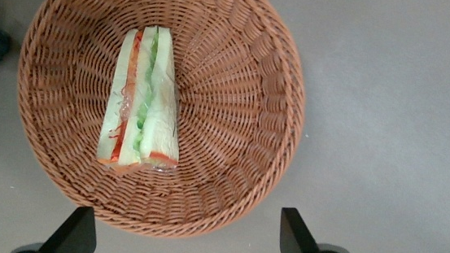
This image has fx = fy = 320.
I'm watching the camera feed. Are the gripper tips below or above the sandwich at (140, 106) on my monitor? In the image, the gripper tips are below the sandwich at (140, 106).
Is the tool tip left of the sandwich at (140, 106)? No.
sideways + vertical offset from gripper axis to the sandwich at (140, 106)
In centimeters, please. To line the gripper up with the sandwich at (140, 106) in its own frame, it should move 5.0 cm left and 3.8 cm up.
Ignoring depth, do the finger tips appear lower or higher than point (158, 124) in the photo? The finger tips are lower in the photo.
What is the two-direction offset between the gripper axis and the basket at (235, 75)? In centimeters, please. To center the basket at (235, 75) on the tool axis, the gripper moves 3.7 cm right and 6.0 cm up.
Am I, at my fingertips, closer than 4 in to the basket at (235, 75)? No.
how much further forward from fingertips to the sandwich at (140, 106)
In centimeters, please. Moving straight along its axis, the tool tip reaches the level of the sandwich at (140, 106) after 11.6 cm.
